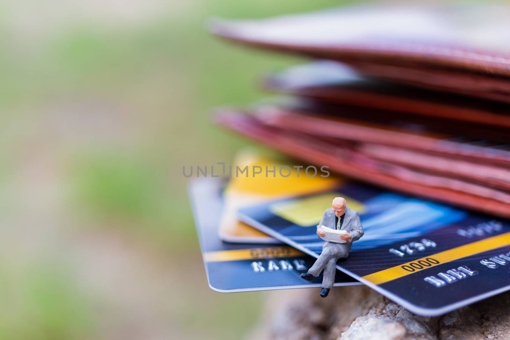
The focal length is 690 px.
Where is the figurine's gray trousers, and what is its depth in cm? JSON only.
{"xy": [329, 262], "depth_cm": 10.9}
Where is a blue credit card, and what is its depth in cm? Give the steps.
Location: (246, 257)
Edge pixels: (189, 193), (360, 283)
Apparent size = sqrt((360 - 189)**2 + (283 - 193)**2) = 193 px
Actual size ~ 3.4 cm
Depth = focal length * actual size / apparent size = 690 * 3.4 / 193 = 12.2 cm
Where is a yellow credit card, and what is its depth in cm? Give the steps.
Location: (264, 191)
Edge pixels: (220, 220), (309, 164)
Apparent size = sqrt((309 - 220)**2 + (220 - 164)**2) = 105 px
Actual size ~ 2.3 cm
Depth = focal length * actual size / apparent size = 690 * 2.3 / 105 = 15.1 cm
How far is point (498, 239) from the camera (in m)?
0.121
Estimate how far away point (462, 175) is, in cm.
13.2
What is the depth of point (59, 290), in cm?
20.6
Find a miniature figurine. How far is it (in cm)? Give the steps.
Location: (331, 246)
Edge pixels: (320, 295), (345, 199)
Apparent size = sqrt((345 - 320)**2 + (295 - 199)**2) = 99 px
Actual size ~ 1.6 cm
Depth = focal length * actual size / apparent size = 690 * 1.6 / 99 = 11.2 cm
